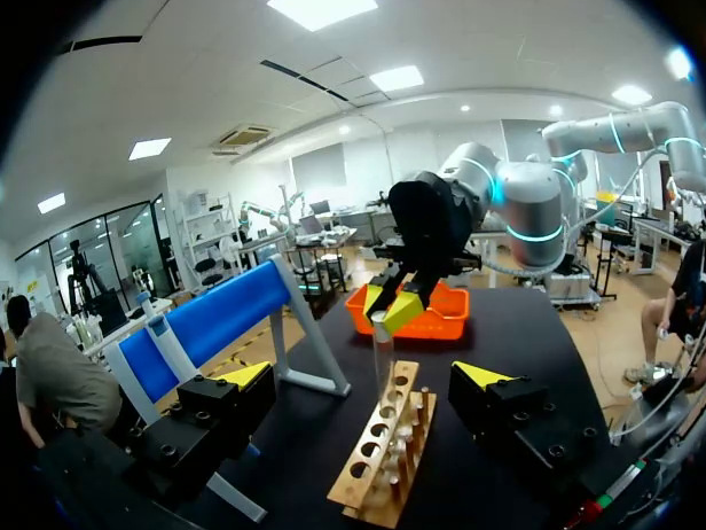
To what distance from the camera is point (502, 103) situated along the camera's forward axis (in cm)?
288.1

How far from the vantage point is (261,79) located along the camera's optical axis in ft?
6.261

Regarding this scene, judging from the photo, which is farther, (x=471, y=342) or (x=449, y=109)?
(x=449, y=109)

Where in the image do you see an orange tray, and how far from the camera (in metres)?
[434,317], 0.494 metres

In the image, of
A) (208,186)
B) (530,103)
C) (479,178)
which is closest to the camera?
(479,178)

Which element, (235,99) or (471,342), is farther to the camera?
(235,99)

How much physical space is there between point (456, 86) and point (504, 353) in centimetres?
378.7

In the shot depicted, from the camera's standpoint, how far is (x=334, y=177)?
5.894 metres

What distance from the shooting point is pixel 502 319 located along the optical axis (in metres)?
0.530

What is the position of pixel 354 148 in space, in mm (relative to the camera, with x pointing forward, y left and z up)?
(5407, -27, 2814)

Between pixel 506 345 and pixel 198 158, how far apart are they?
5223 millimetres

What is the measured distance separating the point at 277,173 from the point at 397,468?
22.340ft

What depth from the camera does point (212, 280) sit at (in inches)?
109.82

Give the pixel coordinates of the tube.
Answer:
[383,361]

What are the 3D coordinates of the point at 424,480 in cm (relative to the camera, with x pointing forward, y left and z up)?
(21.5, -9.2, -28.1)

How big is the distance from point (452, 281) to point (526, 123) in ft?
14.025

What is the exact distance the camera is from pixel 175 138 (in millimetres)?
2445

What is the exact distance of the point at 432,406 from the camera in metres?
0.329

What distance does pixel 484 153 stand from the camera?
1.074 feet
